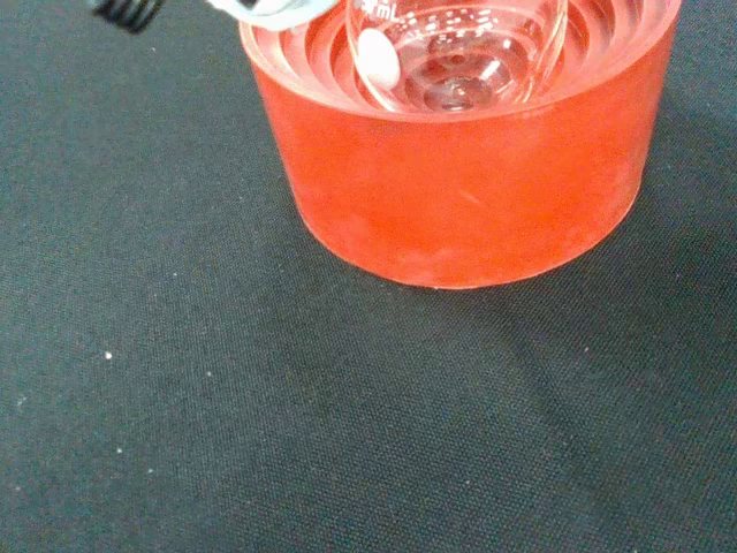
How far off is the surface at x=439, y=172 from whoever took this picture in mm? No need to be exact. 136
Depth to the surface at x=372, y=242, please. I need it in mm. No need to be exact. 159
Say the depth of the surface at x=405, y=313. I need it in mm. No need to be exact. 161
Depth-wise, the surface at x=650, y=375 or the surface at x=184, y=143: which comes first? surface at x=650, y=375
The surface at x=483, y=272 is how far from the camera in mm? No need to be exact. 159
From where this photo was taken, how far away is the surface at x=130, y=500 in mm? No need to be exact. 141
